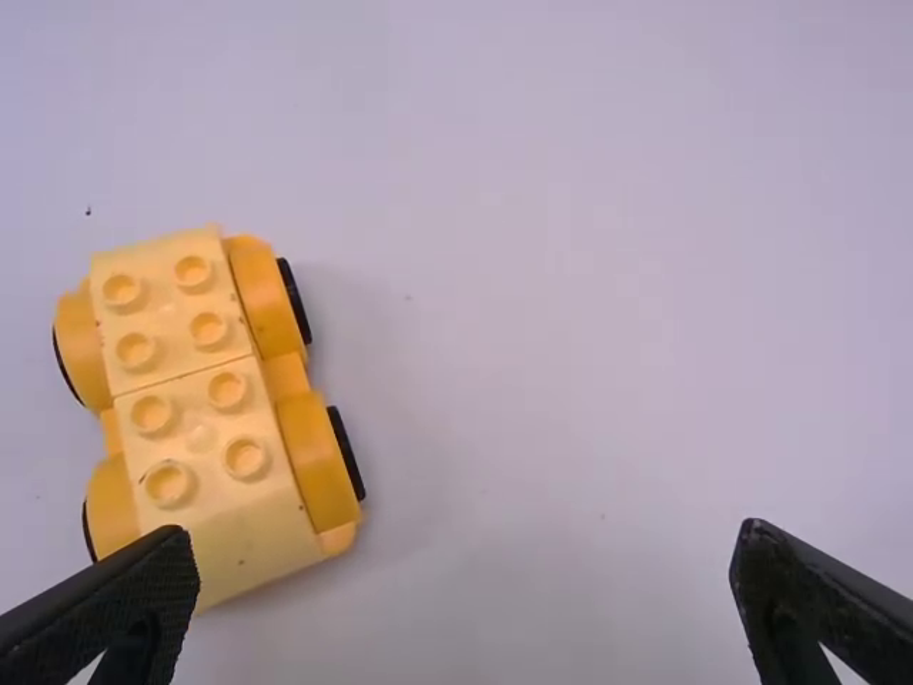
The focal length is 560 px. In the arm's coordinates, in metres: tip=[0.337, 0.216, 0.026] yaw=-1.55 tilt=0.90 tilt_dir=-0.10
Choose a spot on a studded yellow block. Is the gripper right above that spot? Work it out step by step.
Studded yellow block: at (223, 450)
Where the gripper would land: (428, 576)
Error right in the image ≈ -0.049 m
Error up in the image ≈ 0.023 m
Image right, in the arm's axes = (cos(yaw), sin(yaw)) = (cos(-1.55), sin(-1.55)) = (0.021, -1.000)
Image up, in the arm's axes = (-sin(yaw), cos(yaw)) = (1.000, 0.021)
Move = error right · image right + error up · image up = -0.049 · (0.021, -1.000) + 0.023 · (1.000, 0.021) = (0.022, 0.049) m
Goal = tip + move = (0.337, 0.216) + (0.022, 0.049) = (0.359, 0.265) m
Distance to move = √(0.022² + 0.049²) = 0.054 m
Lined up (within 0.02 m)? 0.054 ≥ 0.02, so no
